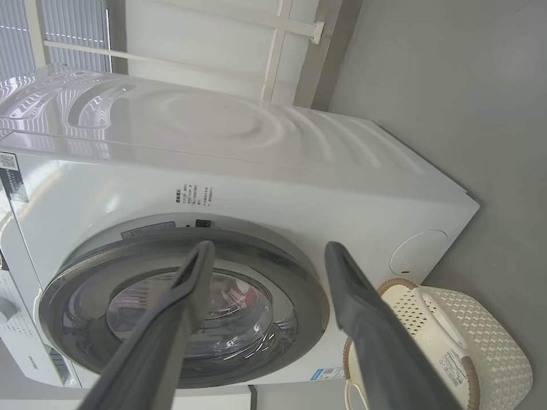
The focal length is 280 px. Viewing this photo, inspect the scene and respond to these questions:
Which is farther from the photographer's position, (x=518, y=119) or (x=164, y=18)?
(x=164, y=18)

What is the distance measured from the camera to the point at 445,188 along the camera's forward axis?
0.46 metres

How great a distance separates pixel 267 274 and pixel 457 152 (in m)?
0.43

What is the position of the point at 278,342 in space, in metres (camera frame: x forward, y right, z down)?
(0.548, 0.011, 0.274)

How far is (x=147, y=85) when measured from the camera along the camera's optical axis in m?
0.60

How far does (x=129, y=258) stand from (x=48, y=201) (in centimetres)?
12.4

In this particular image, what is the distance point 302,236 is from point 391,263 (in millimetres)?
192

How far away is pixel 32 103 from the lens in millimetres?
396

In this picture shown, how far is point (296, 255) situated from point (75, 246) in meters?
0.32

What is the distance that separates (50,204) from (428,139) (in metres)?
0.69

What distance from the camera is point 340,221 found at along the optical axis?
1.415 ft

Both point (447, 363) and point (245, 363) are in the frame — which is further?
point (245, 363)

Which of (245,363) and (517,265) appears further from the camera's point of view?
(245,363)

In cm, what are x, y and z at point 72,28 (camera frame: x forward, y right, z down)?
(91.8, -71.6, -63.1)

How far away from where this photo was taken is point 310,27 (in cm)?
99.9

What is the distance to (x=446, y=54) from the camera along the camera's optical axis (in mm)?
569

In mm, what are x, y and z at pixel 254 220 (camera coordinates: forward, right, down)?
(401, -28, 23)

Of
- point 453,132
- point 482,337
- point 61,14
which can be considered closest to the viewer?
point 482,337

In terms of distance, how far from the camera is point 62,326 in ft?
1.34

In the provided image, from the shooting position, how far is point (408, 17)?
0.68m

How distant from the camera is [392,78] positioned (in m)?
0.73

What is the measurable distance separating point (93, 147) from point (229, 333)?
480 millimetres

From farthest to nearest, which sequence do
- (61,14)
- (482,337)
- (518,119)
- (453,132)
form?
1. (61,14)
2. (453,132)
3. (518,119)
4. (482,337)
